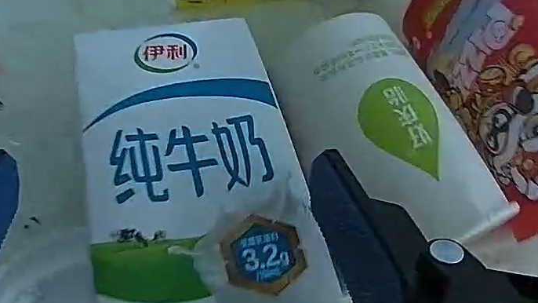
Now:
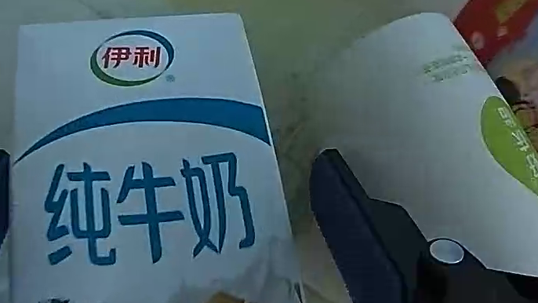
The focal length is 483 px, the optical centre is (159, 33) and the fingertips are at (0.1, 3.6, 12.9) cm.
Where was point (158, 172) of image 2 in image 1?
[194, 132]
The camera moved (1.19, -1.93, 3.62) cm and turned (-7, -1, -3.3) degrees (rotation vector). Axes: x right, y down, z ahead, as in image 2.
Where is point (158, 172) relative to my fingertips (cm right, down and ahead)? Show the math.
Match in image 1: (194, 132)
Lens distortion: small
With the camera's turn undone = (194, 132) rotated by (7, 1, 3.3) degrees = (198, 74)
Shift in y = 74 - 172 = -98 px
Pixels from centre = 74 - 33 = 41 px
Depth = (focal length * move down - pixels from centre * move ahead) / shift = (483 * (-1.93) - 41 * 3.62) / (-98) = (-932.19 - 148.42) / (-98) = -1080.61 / (-98) = 11.0 cm
Right of the camera = (x - centre x) * depth / focal length = (158 - 159) * 11.0 / 483 = 0.0 cm
Down from the camera = (y - centre y) * depth / focal length = (172 - 33) * 11.0 / 483 = 3.2 cm
Offset = (right, down, depth) - fingertips = (0.0, 3.2, 11.0) - (0.1, 3.6, 12.9) = (-0.1, -0.4, -1.9) cm
If I closed now, would that point be between the fingertips? yes
